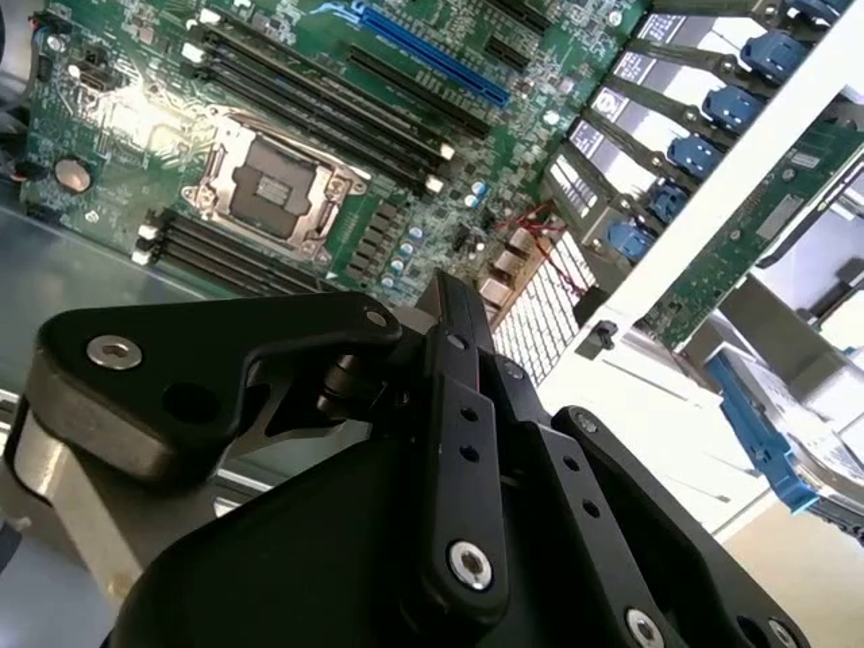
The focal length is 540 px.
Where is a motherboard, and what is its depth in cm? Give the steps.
Position in the image: (348, 145)
Endpoints: (29, 155), (552, 155)
Apparent span = 552 - 29 = 523 px
Actual span ~ 32.3 cm
Distance from the camera = focal length * actual span / apparent span = 540 * 32.3 / 523 = 33.3 cm
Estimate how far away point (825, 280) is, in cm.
38.3
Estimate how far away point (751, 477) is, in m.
0.502
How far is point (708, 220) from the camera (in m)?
0.190
